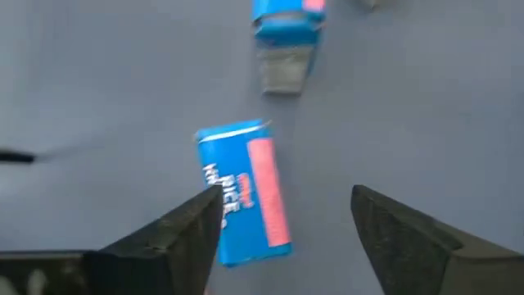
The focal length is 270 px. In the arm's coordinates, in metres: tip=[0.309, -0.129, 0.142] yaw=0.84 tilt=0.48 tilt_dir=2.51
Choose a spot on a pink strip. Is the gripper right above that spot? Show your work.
Pink strip: at (260, 148)
Where the gripper would land: (283, 189)
Error right in the image ≈ -0.014 m
Error up in the image ≈ 0.024 m
Image right, in the arm's axes = (cos(yaw), sin(yaw)) = (cos(0.84), sin(0.84)) = (0.667, 0.745)
Image up, in the arm's axes = (-sin(yaw), cos(yaw)) = (-0.745, 0.667)
Move = error right × image right + error up × image up = -0.014 × (0.667, 0.745) + 0.024 × (-0.745, 0.667) = (-0.027, 0.006) m
Goal = tip + move = (0.309, -0.129) + (-0.027, 0.006) = (0.282, -0.123) m
Length of the move = √((-0.027)² + 0.006²) = 0.028 m
Lined up (within 0.02 m)? 0.028 ≥ 0.02, so no
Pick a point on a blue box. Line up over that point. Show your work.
Blue box: at (235, 144)
Where the gripper would land: (283, 189)
Error right in the image ≈ -0.028 m
Error up in the image ≈ 0.026 m
Image right, in the arm's axes = (cos(yaw), sin(yaw)) = (cos(0.84), sin(0.84)) = (0.667, 0.745)
Image up, in the arm's axes = (-sin(yaw), cos(yaw)) = (-0.745, 0.667)
Move = error right × image right + error up × image up = -0.028 × (0.667, 0.745) + 0.026 × (-0.745, 0.667) = (-0.038, -0.004) m
Goal = tip + move = (0.309, -0.129) + (-0.038, -0.004) = (0.271, -0.133) m
Length of the move = √((-0.038)² + (-0.004)²) = 0.038 m
Lined up before moving (within 0.02 m)? 0.038 ≥ 0.02, so no
